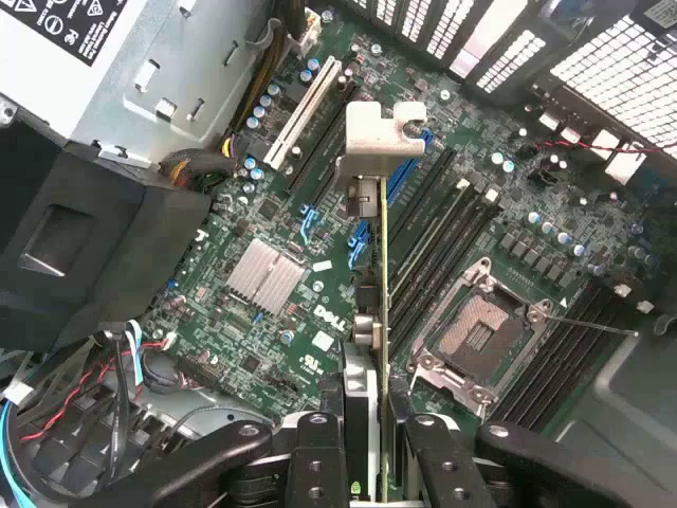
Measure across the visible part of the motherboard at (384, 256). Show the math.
Physical size ≈ 30.6 cm
Endpoints: (235, 178), (594, 367)
Apparent size = √((594 - 235)² + (367 - 178)²) = 406 px
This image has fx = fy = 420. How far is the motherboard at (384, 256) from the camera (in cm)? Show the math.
Distance from the camera = focal length · physical size / apparent size = 420 · 30.6 / 406 = 31.7 cm
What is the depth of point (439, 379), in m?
0.318
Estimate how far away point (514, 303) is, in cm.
31.1
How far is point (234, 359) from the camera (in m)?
0.316
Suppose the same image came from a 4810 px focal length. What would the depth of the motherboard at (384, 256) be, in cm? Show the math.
Distance from the camera = focal length · physical size / apparent size = 4810 · 30.6 / 406 = 362.5 cm
